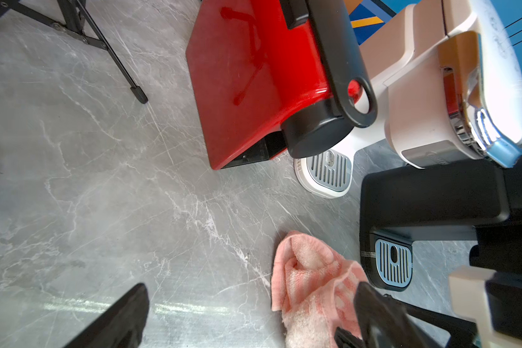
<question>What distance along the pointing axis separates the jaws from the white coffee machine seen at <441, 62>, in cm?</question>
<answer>15.7 centimetres</answer>
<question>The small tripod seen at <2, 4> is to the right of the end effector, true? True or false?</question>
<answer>false</answer>
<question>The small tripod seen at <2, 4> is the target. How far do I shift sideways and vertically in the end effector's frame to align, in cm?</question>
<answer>left by 23.5 centimetres; up by 13.2 centimetres</answer>
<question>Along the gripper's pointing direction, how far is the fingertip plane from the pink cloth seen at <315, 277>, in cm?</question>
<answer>13.3 centimetres</answer>
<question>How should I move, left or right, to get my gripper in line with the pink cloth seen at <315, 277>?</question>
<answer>right</answer>
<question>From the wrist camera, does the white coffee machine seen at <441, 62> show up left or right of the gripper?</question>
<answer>right</answer>
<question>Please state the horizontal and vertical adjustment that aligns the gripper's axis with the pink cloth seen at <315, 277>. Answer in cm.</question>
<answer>right by 8.4 centimetres; down by 15.7 centimetres</answer>
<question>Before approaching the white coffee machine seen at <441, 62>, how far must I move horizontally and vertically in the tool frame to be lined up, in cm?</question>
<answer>right by 17.5 centimetres; up by 8.6 centimetres</answer>
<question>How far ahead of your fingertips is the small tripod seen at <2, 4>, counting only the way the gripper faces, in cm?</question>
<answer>18.2 centimetres</answer>
